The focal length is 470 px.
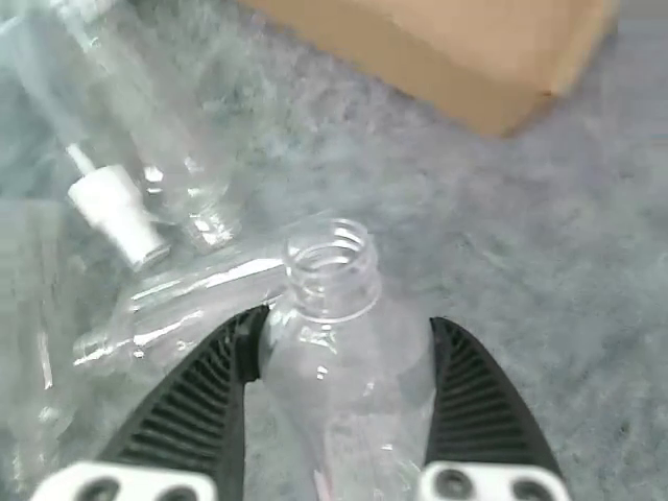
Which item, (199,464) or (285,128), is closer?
(199,464)

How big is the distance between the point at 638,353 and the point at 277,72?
20.3 centimetres

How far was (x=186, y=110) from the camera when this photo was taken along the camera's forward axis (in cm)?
21.4

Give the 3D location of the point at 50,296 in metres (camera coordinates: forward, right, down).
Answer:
(0.217, -0.127, 0.022)

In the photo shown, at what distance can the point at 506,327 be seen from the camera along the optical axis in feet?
0.691

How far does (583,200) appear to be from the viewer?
0.687ft

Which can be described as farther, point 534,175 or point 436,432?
point 534,175

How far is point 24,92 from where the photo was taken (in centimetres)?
21.7

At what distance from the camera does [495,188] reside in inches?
8.30

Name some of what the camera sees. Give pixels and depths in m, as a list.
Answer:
- capless bottle (326,370): 0.119 m

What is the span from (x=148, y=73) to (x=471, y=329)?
0.606 ft

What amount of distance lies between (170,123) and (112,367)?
0.114 m

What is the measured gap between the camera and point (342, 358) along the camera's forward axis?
119 millimetres

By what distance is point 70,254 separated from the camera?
21.6 centimetres

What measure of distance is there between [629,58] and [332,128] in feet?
0.443

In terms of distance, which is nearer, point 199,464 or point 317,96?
point 199,464

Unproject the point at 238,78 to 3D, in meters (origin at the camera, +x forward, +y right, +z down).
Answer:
(0.214, -0.041, -0.076)

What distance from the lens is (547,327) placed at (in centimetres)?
21.0
